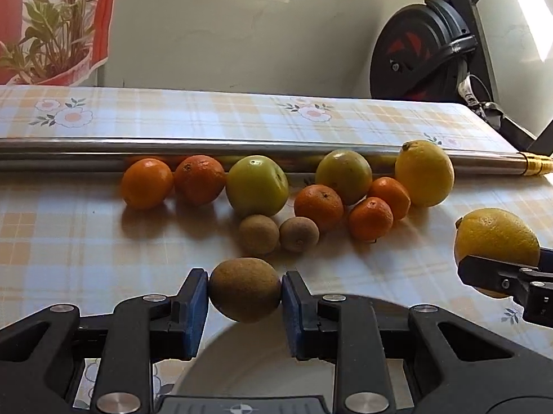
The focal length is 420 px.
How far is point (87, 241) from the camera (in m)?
0.270
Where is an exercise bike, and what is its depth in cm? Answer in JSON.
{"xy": [429, 54], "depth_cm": 116.9}
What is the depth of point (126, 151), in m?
0.319
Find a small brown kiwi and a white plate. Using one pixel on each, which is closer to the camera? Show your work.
Small brown kiwi: at (298, 230), depth: about 28.7 cm
White plate: at (248, 359), depth: about 21.0 cm
Depths: 21.0 < 28.7
Closer to the camera: white plate
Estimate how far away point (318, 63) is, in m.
1.573
